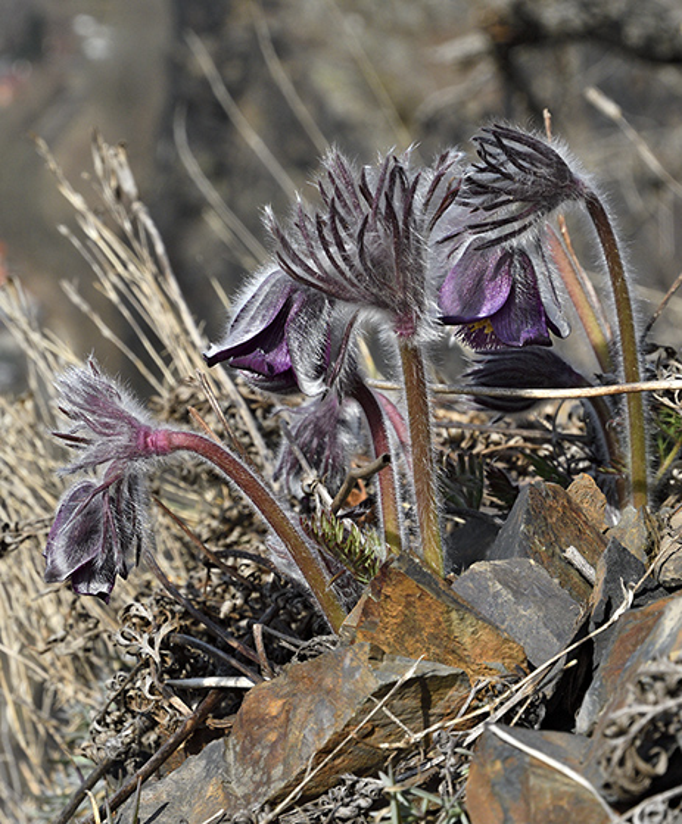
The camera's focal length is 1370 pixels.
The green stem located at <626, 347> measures 0.005m across.
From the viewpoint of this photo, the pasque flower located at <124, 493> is 0.331m away.
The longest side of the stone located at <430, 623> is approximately 0.040m.
